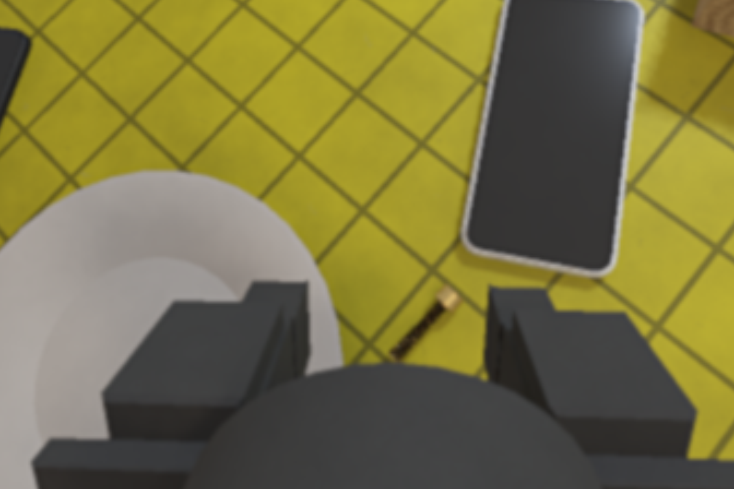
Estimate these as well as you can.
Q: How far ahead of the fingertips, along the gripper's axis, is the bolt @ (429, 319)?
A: approximately 0.103 meters
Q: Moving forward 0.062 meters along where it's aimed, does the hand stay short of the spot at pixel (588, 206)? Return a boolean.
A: true
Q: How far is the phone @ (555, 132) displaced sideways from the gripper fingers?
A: right 0.078 meters
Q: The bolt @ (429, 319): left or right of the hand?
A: right
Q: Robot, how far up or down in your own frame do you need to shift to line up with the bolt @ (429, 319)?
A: down 0.063 meters
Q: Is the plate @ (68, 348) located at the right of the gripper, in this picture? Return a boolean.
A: false
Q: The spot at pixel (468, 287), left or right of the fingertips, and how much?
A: right 0.034 meters
